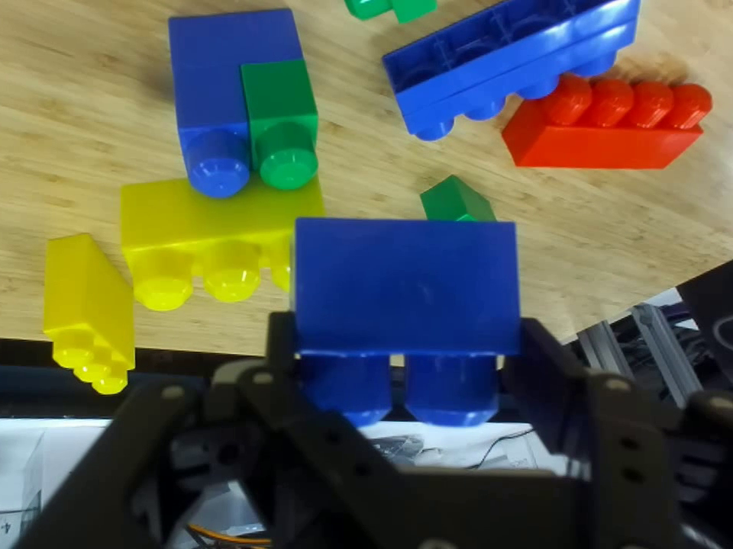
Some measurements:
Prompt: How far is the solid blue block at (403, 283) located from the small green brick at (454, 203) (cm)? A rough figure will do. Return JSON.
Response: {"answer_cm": 29}

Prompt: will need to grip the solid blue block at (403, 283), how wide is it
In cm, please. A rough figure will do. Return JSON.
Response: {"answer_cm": 4}

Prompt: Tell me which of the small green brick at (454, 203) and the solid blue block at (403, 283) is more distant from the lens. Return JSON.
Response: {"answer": "small green brick"}

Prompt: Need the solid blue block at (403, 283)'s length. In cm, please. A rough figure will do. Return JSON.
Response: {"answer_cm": 6}

